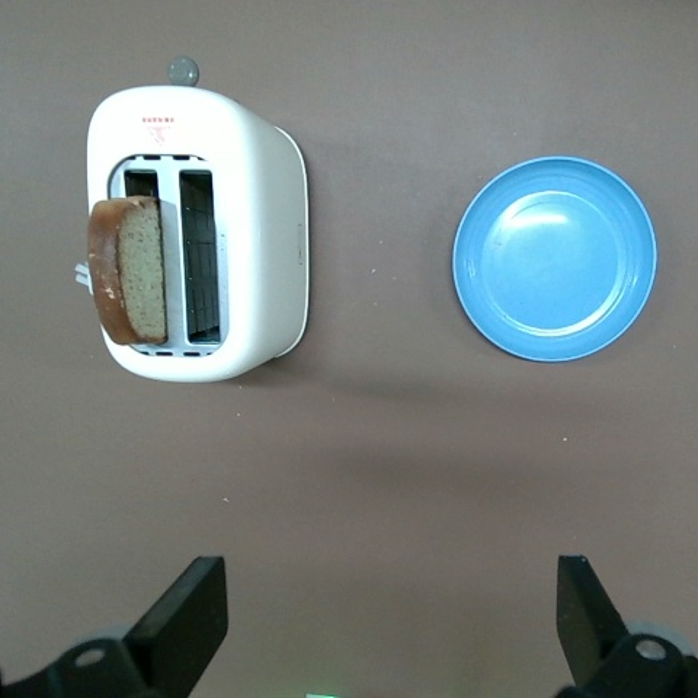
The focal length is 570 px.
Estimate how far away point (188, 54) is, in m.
0.545
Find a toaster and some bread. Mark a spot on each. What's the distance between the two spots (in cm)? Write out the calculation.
Toaster: pixel (223, 170), depth ≈ 41.0 cm
Bread: pixel (125, 231), depth ≈ 37.4 cm
Gap across the image ≈ 7.4 cm
Depth gap = 41.0 − 37.4 = 3.6 cm
Total distance = √(gap across the image² + depth gap²) = √(7.4² + 3.6²) = 8.2 cm
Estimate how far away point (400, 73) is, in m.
0.543
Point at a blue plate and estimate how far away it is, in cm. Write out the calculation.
Pixel: (556, 247)
Opposite edges: (481, 331), (627, 185)
Size in pixels = √((627 − 481)² + (331 − 185)²) = 206 px
Actual size ≈ 19.6 cm
Depth = focal length × actual size ÷ size in pixels = 570 × 19.6 ÷ 206 = 54.2 cm
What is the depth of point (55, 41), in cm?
54.6
